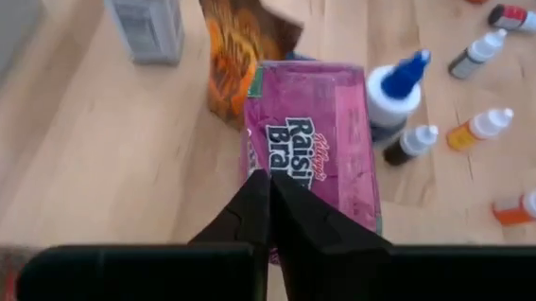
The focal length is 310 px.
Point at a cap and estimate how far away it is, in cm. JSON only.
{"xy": [405, 77], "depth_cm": 13.9}
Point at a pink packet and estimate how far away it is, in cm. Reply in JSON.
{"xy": [306, 116], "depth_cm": 11.5}
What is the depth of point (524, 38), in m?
0.30
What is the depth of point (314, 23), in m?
0.29
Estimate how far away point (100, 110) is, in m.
0.24
